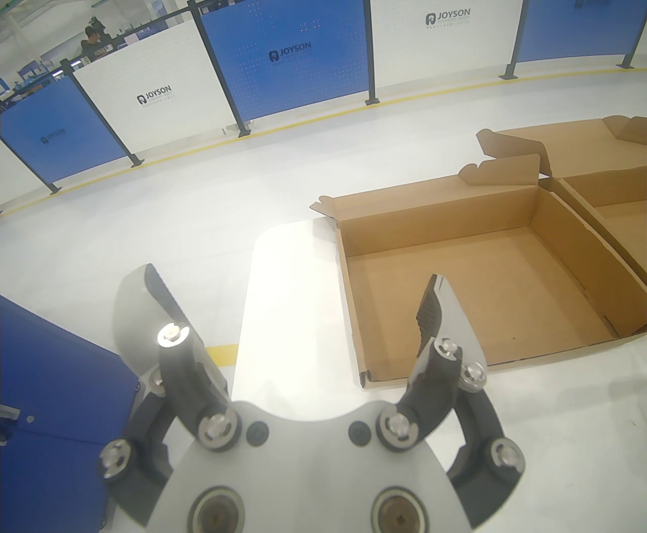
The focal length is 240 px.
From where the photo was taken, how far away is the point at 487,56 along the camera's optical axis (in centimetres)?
234.2

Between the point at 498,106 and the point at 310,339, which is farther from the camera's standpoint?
the point at 498,106

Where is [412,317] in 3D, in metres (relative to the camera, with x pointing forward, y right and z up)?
(0.323, 0.133, -0.070)

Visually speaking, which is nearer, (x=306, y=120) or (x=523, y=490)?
(x=523, y=490)

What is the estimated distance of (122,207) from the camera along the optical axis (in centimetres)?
244.3

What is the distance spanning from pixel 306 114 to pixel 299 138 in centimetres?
59.6

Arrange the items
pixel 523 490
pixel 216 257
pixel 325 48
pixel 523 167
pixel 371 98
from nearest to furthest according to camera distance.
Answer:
pixel 523 490
pixel 523 167
pixel 216 257
pixel 325 48
pixel 371 98

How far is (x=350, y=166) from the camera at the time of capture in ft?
6.471

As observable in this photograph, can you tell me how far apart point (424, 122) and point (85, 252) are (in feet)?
10.795

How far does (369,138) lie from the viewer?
219.4cm

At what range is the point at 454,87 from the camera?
2.537 meters

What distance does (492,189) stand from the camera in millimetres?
371

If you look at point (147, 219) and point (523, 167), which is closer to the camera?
point (523, 167)

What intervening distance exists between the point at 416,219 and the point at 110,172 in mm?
4294

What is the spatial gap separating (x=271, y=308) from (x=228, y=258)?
132.8 cm

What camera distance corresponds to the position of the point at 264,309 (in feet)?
1.257

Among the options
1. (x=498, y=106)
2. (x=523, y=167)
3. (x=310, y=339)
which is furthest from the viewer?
(x=498, y=106)

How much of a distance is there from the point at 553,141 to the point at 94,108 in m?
4.088

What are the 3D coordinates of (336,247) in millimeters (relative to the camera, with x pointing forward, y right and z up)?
(442, 41, 33)

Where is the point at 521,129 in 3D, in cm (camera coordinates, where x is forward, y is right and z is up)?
(50.5, 46.5, 30.5)

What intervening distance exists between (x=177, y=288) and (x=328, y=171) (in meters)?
1.430

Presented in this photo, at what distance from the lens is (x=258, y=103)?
2.738 m

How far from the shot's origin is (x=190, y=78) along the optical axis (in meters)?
2.486
